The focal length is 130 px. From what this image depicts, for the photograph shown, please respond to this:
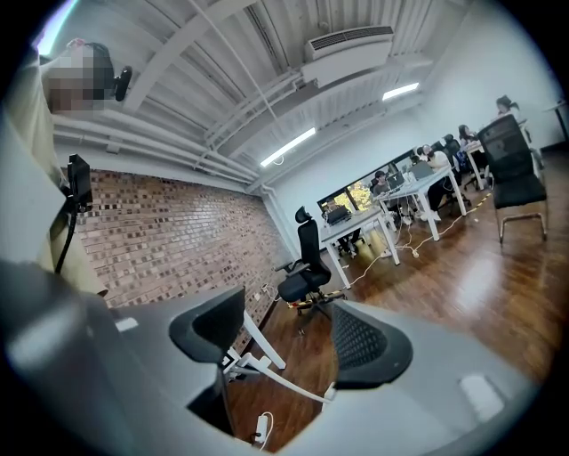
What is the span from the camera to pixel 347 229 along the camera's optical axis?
1486mm

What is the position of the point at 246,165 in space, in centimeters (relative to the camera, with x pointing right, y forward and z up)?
(-96.6, 307.4, 141.8)

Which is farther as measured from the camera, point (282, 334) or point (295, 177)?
point (295, 177)

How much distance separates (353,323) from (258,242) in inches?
106.12

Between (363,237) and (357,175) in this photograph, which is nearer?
(363,237)

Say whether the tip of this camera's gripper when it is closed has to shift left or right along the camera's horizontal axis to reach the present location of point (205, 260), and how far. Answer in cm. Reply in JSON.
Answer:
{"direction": "left", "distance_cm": 94.1}

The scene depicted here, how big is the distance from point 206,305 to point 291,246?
3911 mm

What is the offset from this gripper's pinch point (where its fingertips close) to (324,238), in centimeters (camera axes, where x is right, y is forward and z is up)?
(48.5, 150.4, -13.3)

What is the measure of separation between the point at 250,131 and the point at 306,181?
207.4 centimetres

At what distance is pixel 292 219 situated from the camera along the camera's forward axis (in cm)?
380.7

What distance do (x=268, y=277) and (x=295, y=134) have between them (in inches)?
126.05

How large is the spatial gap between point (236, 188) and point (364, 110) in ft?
12.344

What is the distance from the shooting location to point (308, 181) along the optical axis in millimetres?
3590

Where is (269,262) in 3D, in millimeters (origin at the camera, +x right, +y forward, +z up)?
(-332, 2663, -799)

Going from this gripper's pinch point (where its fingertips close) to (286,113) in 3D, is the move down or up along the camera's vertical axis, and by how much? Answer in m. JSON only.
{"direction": "up", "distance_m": 1.766}

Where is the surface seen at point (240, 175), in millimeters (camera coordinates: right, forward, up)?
(-951, 2632, 1002)

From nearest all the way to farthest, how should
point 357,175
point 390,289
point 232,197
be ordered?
point 390,289
point 232,197
point 357,175

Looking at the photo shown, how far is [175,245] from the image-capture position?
3.809 feet

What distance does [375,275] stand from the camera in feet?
4.798

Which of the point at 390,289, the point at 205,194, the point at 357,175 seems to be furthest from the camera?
the point at 357,175

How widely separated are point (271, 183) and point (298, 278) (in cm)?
305.0

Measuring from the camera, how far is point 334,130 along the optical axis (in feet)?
8.835

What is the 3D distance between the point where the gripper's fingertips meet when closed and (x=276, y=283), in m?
2.647

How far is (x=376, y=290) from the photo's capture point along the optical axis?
3.970ft

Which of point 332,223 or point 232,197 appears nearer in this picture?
point 332,223

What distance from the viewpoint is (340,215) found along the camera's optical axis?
221.8cm

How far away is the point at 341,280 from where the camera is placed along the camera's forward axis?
6.000 ft
